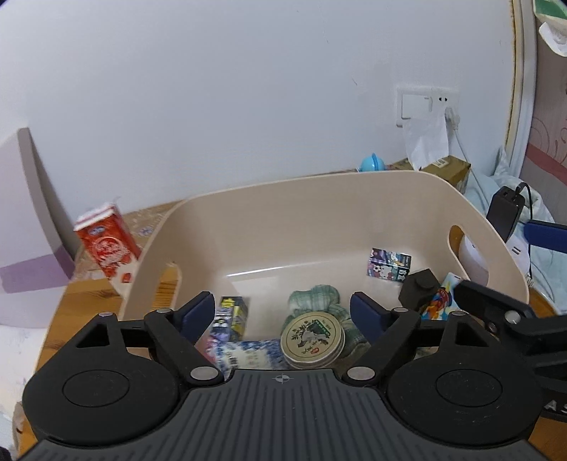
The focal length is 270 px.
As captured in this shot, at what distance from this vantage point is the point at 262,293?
0.308 m

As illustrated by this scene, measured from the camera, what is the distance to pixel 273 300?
0.299 metres

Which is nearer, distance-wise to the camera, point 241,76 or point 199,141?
point 241,76

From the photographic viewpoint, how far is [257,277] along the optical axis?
0.327 m

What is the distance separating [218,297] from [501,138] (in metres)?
0.795

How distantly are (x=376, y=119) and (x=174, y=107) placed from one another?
386 millimetres

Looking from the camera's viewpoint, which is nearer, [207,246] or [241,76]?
[207,246]

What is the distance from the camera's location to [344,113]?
1.521ft

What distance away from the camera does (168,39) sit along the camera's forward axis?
1.098ft

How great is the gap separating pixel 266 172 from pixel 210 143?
0.124 metres

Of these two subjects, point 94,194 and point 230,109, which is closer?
point 230,109

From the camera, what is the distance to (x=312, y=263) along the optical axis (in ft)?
1.085

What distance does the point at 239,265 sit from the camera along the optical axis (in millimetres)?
329

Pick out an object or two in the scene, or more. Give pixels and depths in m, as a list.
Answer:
- beige plastic handled bin (319, 220): 0.298 m
- red drink carton (107, 245): 0.273 m

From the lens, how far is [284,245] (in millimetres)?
316

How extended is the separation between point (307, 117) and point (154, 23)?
33.7 centimetres

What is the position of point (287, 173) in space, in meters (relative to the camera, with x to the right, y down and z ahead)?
(0.007, -0.114, 0.524)

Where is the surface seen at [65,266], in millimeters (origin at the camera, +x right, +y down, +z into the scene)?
(-513, 84, 466)
